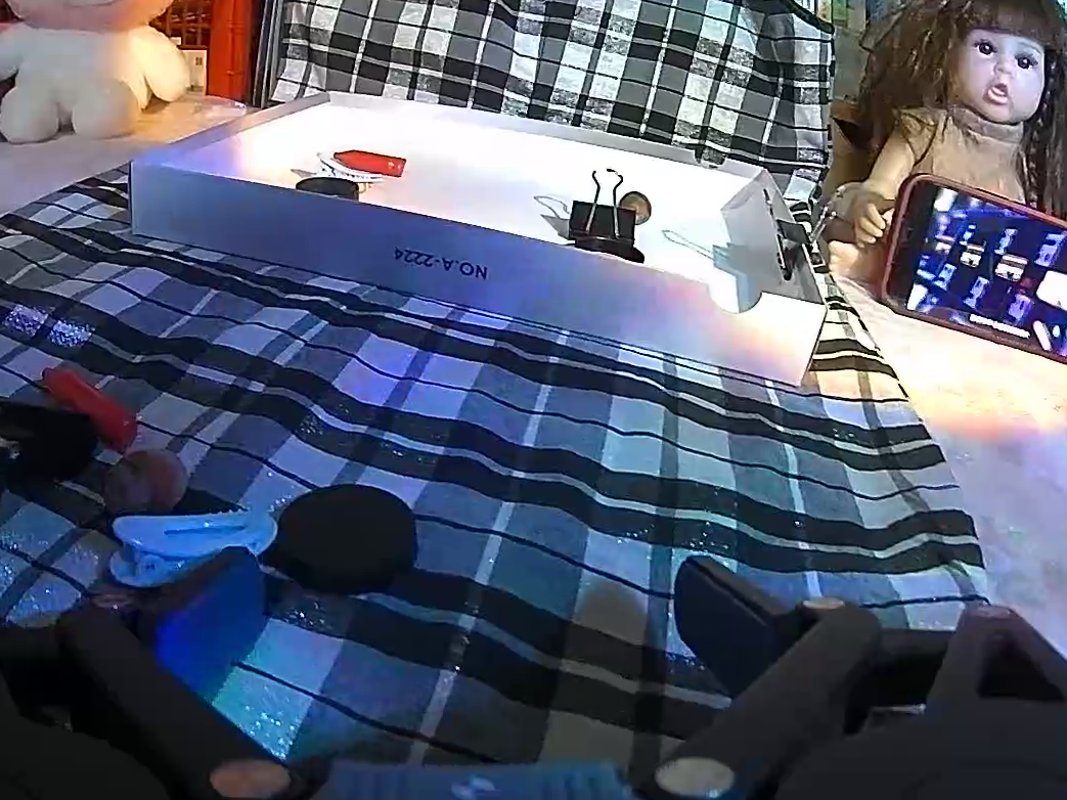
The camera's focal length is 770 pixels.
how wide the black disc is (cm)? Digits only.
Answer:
3.3
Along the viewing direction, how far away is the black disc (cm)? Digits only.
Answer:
17.4
